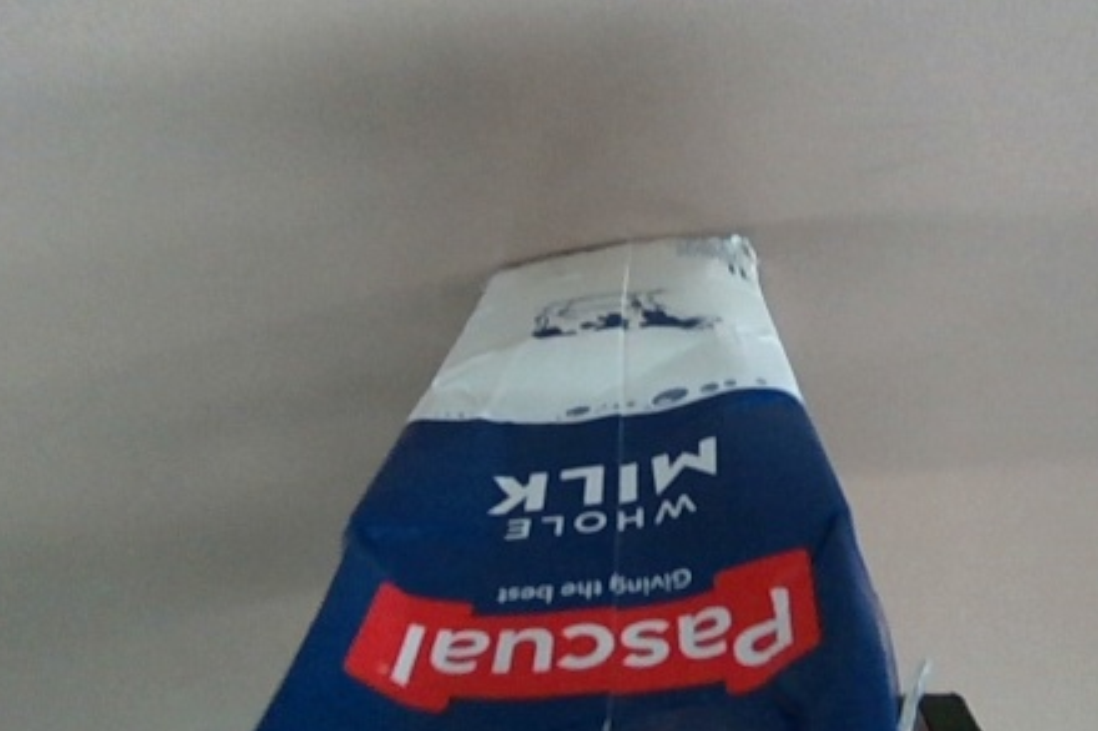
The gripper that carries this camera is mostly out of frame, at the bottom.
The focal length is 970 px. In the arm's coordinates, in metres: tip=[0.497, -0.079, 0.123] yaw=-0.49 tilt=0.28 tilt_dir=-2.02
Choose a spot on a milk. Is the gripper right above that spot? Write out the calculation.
Milk: pixel (600, 607)
Spot straight below the gripper: (644, 409)
Gap right in the image ~ -0.001 m
Gap up in the image ~ 0.042 m, after correcting for the viewing angle (in raw pixels, the point is below the landing spot)
Image right, in the arm's axes = (cos(yaw), sin(yaw)) = (cos(-0.49), sin(-0.49)) = (0.882, -0.471)
Image up, in the arm's axes = (-sin(yaw), cos(yaw)) = (0.471, 0.882)
Move = gap right * image right + gap up * image up = -0.001 * (0.882, -0.471) + 0.042 * (0.471, 0.882) = (0.019, 0.038) m
Target = tip + move = (0.497, -0.079) + (0.019, 0.038) = (0.516, -0.041) m
Length of the move = sqrt(0.019**2 + 0.038**2) = 0.042 m
Lined up (within 0.02 m)? 0.042 >= 0.02, so no
